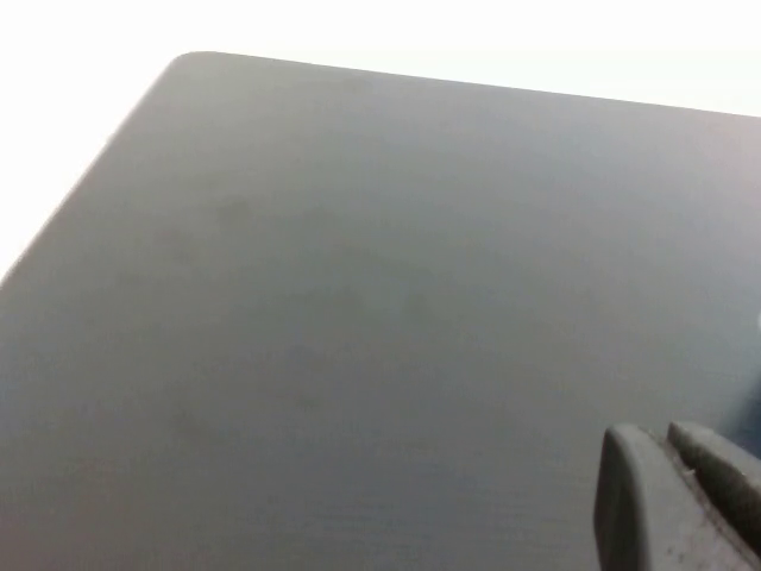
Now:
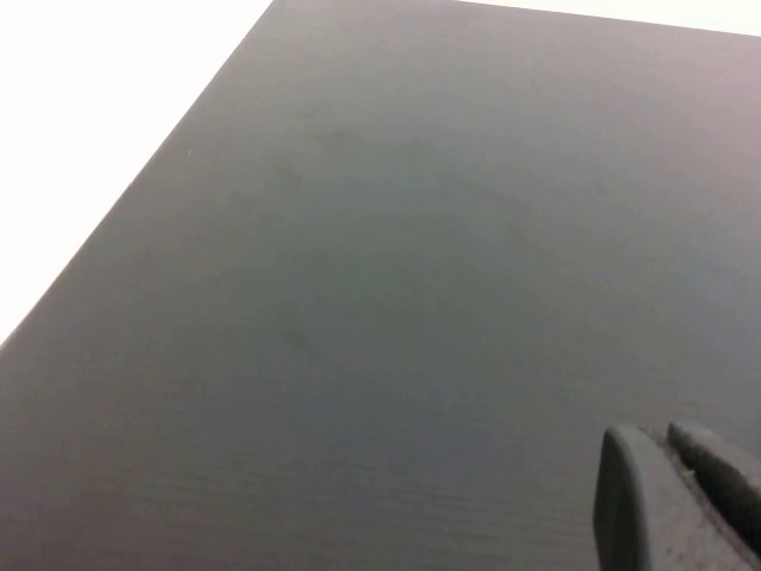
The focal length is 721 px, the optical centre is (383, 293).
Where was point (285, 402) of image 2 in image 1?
[170, 516]
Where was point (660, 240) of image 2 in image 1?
[552, 317]
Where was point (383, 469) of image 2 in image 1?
out of view
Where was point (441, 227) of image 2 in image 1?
[340, 311]
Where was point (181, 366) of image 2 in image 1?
[57, 482]
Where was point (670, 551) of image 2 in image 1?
on the gripper
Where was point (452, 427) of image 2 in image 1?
[346, 533]
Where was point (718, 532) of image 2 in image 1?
on the gripper
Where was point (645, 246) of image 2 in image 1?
[538, 324]
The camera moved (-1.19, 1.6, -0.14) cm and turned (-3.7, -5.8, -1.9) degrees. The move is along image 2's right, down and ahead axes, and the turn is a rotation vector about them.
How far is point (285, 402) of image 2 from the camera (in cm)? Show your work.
Same point in image 1: (170, 516)
Lens distortion: small
With the camera's turn undone = (170, 516) rotated by (3.7, 5.8, 1.9) degrees = (244, 455)
Shift in y = 455 − 402 = 53 px
Pixels from centre = 455 − 293 = 162 px
Depth = (focal length × move down − pixels from centre × move ahead) / shift = (721 × 1.6 − 162 × (-0.14)) / 53 = (1153.6 − (-22.68)) / 53 = 1176.28 / 53 = 22.2 cm
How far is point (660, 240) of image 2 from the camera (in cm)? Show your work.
Same point in image 1: (552, 317)
Lens distortion: small
With the camera's turn undone = (552, 317) rotated by (3.7, 5.8, 1.9) degrees = (631, 277)
Shift in y = 277 − 240 = 37 px
Pixels from centre = 277 − 293 = -16 px
Depth = (focal length × move down − pixels from centre × move ahead) / shift = (721 × 1.6 − (-16) × (-0.14)) / 37 = (1153.6 − 2.24) / 37 = 1151.36 / 37 = 31.1 cm
